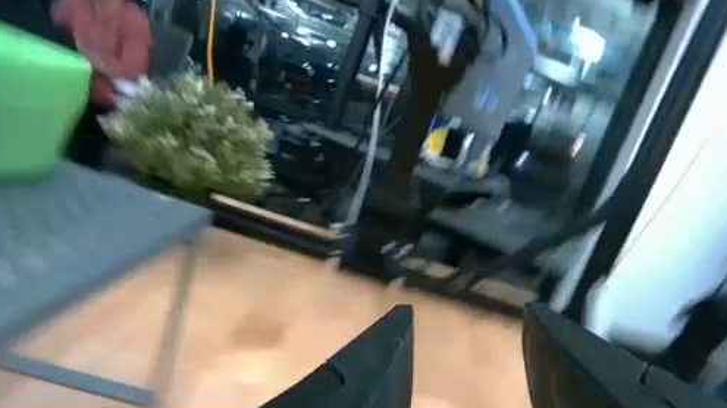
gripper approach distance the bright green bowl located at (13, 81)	14.1 centimetres
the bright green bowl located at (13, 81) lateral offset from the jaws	left 20.1 centimetres
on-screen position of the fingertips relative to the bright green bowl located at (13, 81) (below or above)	below
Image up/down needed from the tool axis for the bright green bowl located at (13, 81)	up
